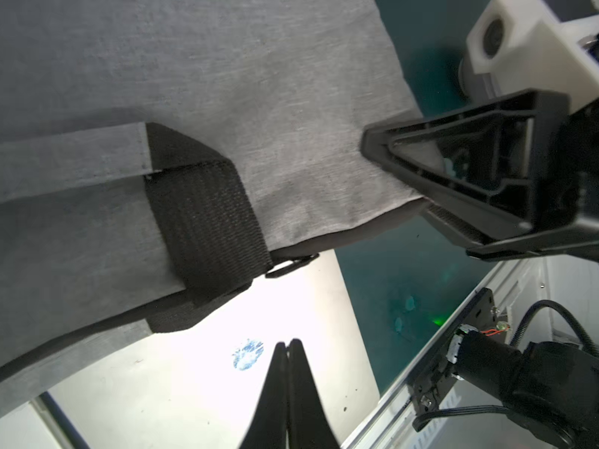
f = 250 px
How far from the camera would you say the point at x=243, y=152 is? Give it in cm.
12.1 centimetres
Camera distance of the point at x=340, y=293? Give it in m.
0.244 metres
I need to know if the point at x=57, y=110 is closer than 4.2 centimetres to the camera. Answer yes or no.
no
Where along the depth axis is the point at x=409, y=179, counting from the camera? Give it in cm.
13.2 centimetres
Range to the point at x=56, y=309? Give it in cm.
9.2 centimetres
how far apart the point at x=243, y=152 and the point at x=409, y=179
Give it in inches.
3.4 inches
